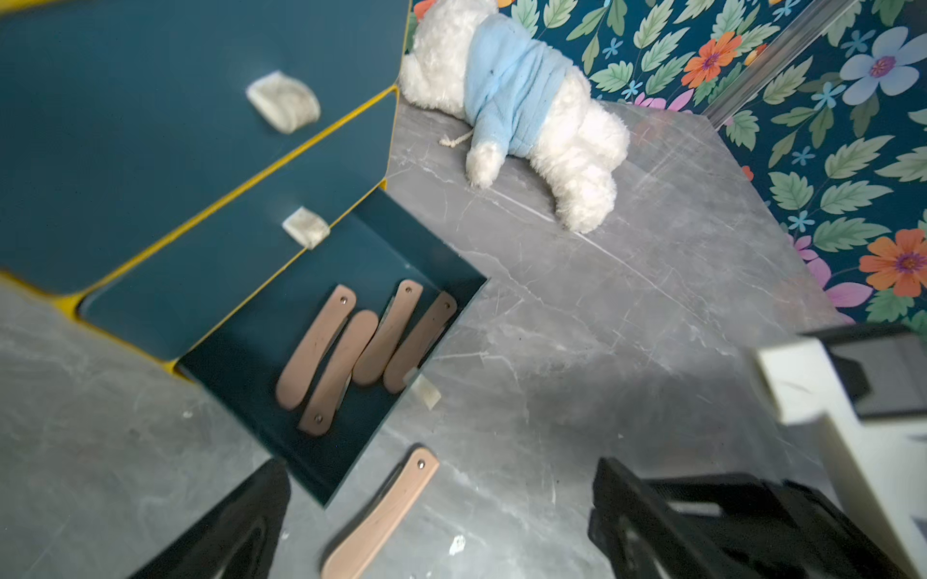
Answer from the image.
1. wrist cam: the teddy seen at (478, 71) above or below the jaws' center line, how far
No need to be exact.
0.13 m up.
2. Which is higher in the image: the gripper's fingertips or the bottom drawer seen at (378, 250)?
The bottom drawer seen at (378, 250).
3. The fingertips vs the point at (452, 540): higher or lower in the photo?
Higher.
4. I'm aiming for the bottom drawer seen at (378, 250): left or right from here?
Left.
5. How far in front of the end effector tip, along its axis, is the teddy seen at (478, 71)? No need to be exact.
0.36 m.
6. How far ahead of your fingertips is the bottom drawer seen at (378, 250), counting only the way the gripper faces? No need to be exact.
0.24 m.
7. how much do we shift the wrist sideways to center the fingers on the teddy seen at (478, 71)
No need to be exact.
0.03 m right.
